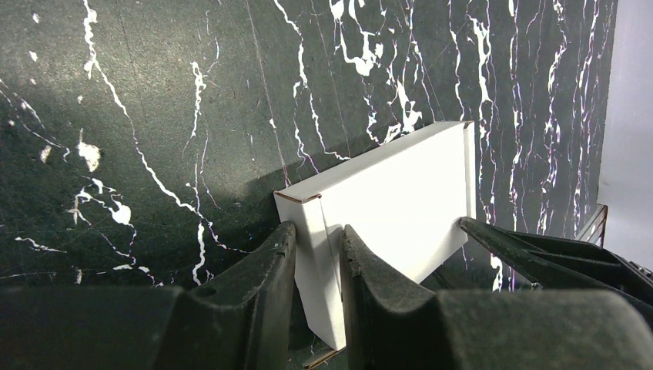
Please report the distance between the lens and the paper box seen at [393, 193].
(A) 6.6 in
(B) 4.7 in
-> A
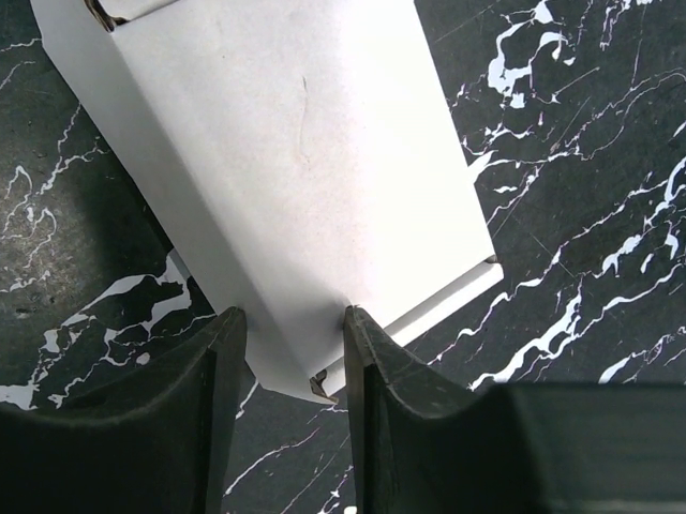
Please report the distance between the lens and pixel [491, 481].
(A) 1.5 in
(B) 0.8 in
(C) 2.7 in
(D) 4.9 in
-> A
